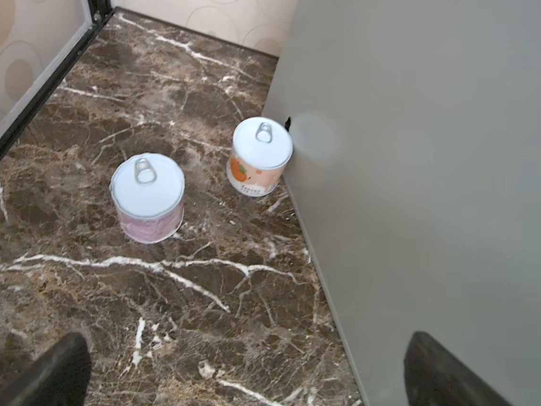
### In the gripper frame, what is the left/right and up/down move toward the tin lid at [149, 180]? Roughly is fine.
4 inches to the left; 3 inches down

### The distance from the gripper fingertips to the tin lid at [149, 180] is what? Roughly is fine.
11 inches

